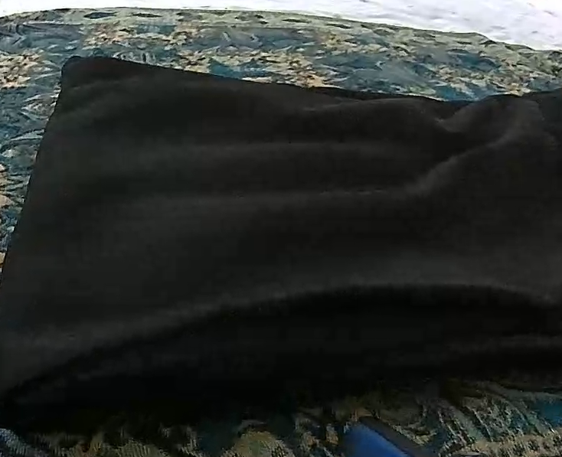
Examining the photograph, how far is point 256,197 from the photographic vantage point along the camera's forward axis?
0.23 meters

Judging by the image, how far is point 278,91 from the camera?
0.32 meters

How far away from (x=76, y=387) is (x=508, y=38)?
0.81m

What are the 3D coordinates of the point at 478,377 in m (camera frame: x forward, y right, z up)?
(0.178, 0.067, -0.047)

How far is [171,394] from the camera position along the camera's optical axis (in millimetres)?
146

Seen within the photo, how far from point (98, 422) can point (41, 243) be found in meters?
0.07

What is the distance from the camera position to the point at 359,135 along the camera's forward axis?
0.947 ft

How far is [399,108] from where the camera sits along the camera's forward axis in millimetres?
304

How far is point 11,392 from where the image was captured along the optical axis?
13.0 cm

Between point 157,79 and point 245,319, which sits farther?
point 157,79

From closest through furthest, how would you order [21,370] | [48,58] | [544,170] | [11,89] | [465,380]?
[21,370], [465,380], [544,170], [11,89], [48,58]

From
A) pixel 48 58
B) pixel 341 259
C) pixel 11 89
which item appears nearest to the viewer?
pixel 341 259

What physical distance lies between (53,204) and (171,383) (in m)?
0.10

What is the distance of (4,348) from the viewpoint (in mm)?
144

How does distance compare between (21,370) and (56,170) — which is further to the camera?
(56,170)

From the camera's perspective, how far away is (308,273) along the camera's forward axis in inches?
7.69

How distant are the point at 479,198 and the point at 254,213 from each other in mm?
106

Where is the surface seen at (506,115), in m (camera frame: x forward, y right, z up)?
(0.304, 0.129, 0.065)

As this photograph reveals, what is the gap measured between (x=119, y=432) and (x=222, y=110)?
7.32 inches

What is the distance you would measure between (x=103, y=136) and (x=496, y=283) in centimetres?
18.4

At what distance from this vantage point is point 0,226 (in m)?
0.22

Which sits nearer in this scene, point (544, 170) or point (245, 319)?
point (245, 319)

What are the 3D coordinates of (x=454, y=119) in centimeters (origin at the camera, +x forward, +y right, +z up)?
(31.1, 9.9, 6.2)
